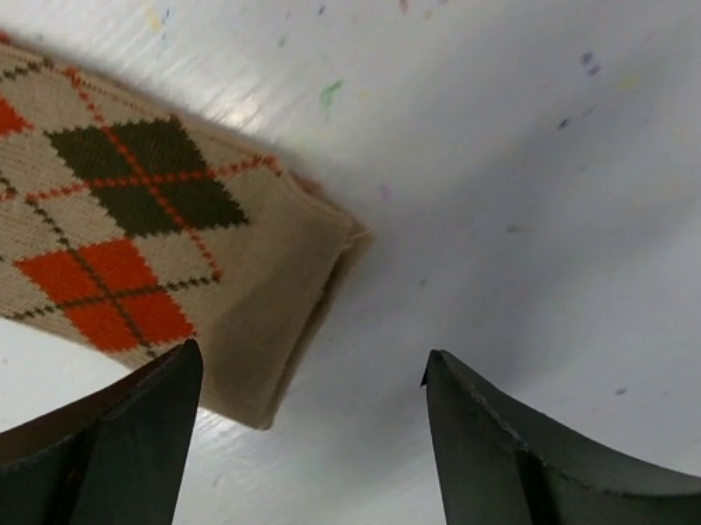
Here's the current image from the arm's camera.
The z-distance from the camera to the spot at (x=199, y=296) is 16 cm.
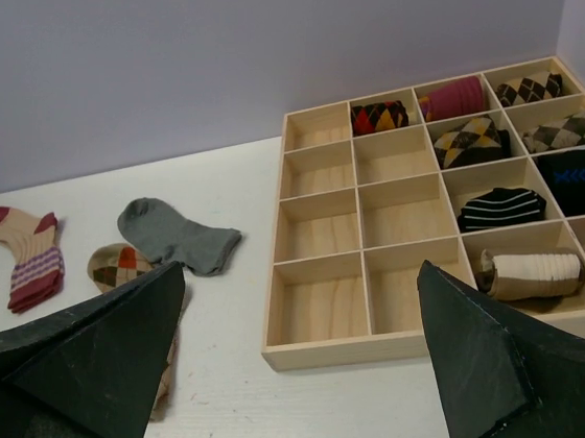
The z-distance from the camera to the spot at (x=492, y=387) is 8 cm.
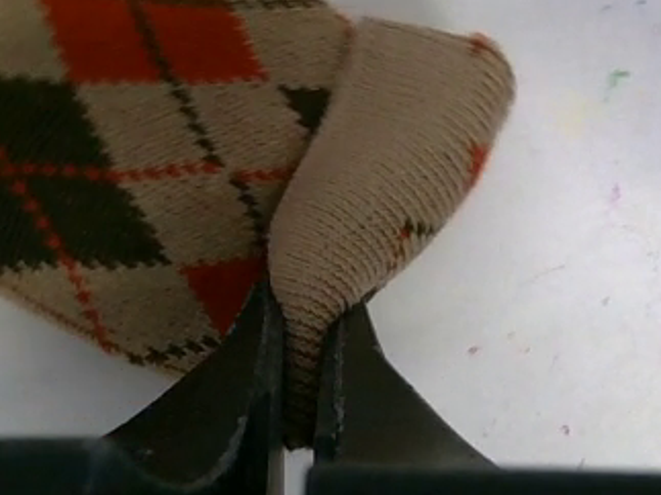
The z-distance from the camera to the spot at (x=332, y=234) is 14 cm.
